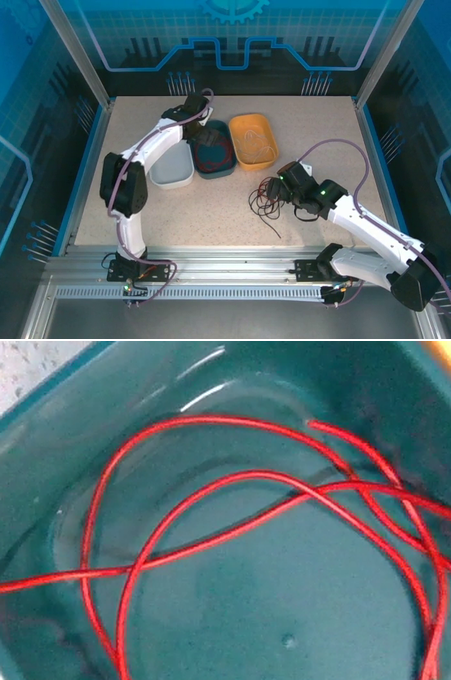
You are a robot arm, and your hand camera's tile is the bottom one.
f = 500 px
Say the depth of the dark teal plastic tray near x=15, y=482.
6.9 inches.
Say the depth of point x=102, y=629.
8.2 inches.
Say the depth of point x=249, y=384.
8.7 inches.
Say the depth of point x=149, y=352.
7.0 inches.
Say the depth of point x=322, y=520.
8.6 inches.
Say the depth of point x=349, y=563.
8.5 inches.
